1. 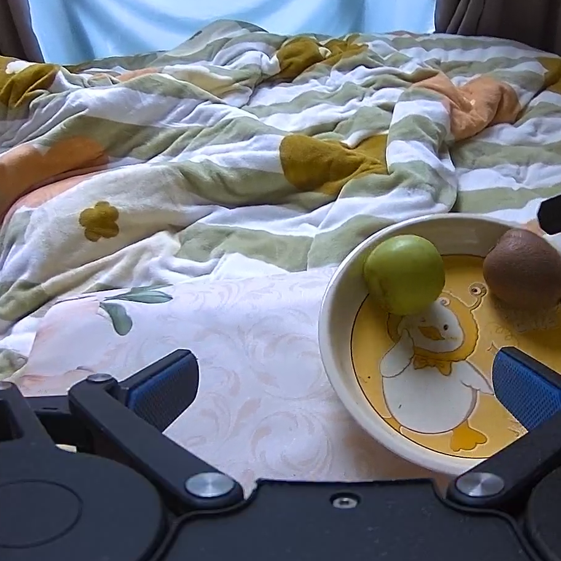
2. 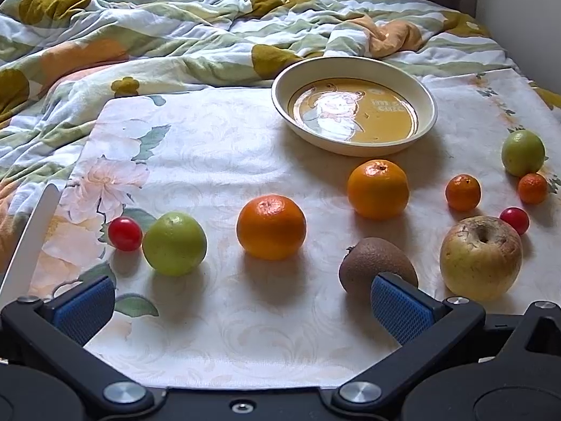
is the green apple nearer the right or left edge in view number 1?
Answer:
right
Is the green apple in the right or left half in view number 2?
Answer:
left
